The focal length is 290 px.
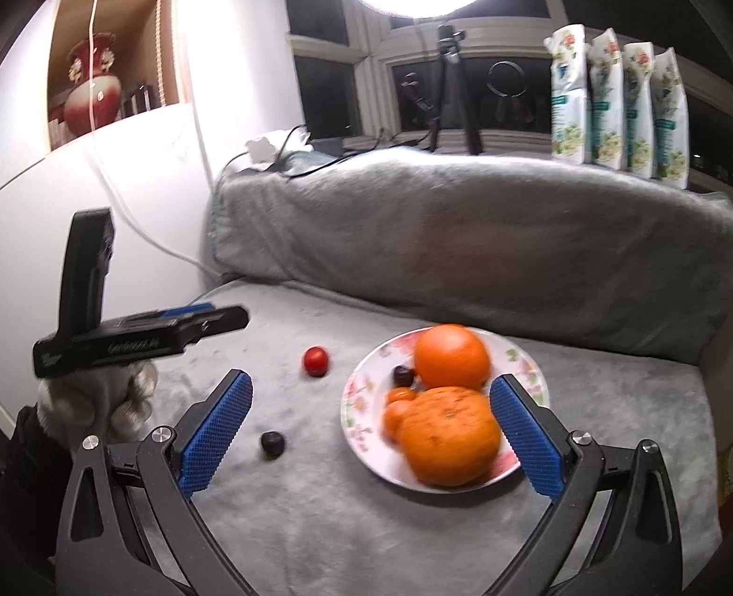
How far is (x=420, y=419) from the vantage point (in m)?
0.17

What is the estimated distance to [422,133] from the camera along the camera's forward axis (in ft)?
3.21

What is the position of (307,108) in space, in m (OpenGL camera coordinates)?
(-0.195, 0.614, -0.779)

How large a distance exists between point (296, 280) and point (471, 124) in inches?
14.57

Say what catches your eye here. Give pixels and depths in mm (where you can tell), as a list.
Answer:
- red vase (98, 90)
- plate (525, 367): 238 mm
- tomato (315, 361): 306 mm
- tripod (465, 100): 302 mm

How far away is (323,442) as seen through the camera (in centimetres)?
24.0

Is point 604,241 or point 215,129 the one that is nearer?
point 604,241

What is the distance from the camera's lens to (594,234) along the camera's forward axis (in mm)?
213

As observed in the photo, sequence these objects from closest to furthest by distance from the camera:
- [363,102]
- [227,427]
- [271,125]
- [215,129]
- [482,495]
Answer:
[227,427] < [482,495] < [215,129] < [271,125] < [363,102]

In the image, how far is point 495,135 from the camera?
818 millimetres

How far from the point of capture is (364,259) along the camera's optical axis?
365 mm

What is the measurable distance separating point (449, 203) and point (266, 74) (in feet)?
1.95

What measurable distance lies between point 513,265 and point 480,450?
19.9 cm

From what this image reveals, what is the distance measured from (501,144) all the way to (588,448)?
1018 mm

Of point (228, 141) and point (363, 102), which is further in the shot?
point (363, 102)

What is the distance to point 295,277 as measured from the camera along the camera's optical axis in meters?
0.49

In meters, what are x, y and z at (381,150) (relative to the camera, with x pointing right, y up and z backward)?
(0.019, 0.182, -0.324)

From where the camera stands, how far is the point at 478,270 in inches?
11.71
